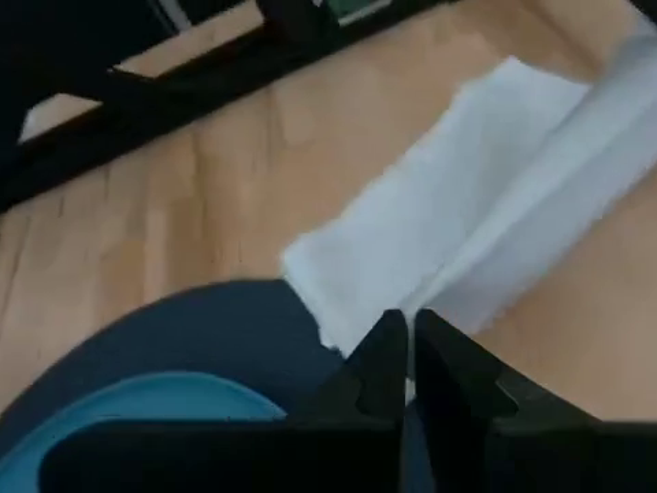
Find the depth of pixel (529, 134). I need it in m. approximately 0.271 metres
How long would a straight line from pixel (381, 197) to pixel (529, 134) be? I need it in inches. approximately 4.0 inches
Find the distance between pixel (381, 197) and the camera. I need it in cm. approximately 28.9 centimetres
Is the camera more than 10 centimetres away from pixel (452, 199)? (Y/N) Y
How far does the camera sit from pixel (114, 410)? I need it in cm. approximately 26.6 centimetres
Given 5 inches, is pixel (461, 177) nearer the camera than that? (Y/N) N
